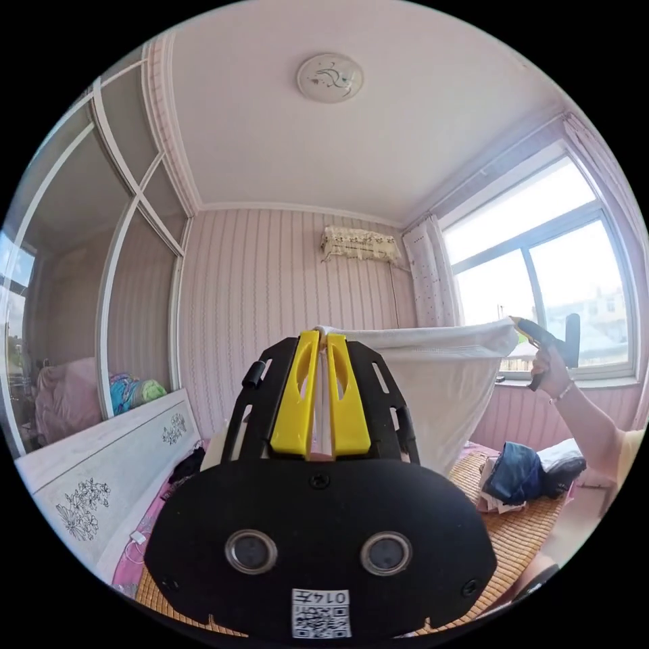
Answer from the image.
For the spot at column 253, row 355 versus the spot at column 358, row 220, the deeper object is the spot at column 358, row 220.
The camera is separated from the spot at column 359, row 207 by 1.9 m.
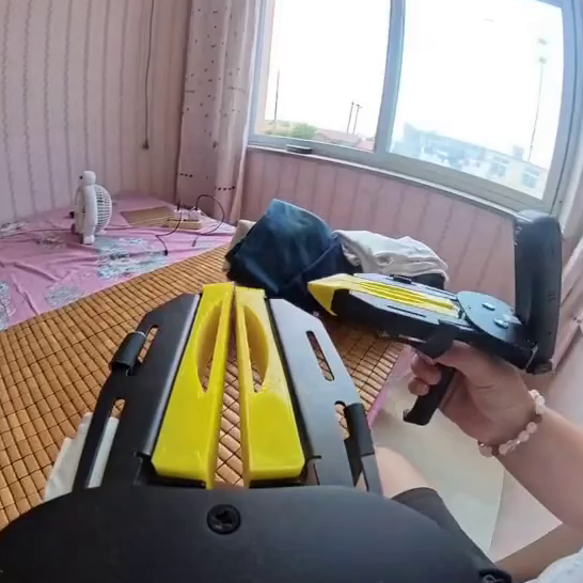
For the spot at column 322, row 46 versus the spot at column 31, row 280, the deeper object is the spot at column 322, row 46.
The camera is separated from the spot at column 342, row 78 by 1.8 m.
